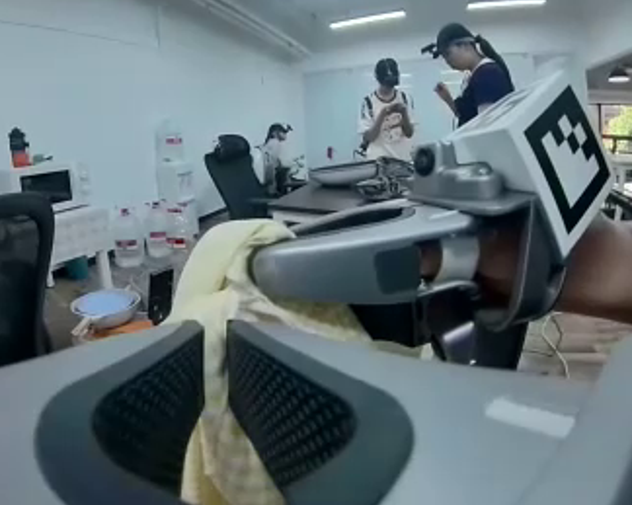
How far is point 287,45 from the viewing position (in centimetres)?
451.8

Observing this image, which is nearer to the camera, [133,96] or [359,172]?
[359,172]

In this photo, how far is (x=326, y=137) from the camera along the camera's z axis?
5.668 meters

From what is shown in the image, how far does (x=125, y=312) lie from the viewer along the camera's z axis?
1116 millimetres

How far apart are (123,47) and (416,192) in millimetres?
3229

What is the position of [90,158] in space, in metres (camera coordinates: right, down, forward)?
(-1.983, -0.777, 2.013)

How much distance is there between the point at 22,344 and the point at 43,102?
227.0 cm

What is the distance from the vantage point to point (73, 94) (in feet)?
5.443

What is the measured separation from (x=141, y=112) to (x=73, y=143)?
872mm

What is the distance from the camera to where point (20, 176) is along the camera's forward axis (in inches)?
33.34

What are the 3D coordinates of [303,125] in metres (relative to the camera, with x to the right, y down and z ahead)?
(-0.161, -2.577, 5.779)

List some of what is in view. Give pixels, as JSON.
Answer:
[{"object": "yellow garment", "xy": [231, 468]}]

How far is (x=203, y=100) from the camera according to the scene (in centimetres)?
327.1

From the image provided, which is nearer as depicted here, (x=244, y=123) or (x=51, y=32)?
(x=51, y=32)

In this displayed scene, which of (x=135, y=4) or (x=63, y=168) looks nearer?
(x=63, y=168)

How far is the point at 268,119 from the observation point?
5048 mm

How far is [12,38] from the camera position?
0.995 meters

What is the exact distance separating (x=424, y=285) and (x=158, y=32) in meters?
3.670
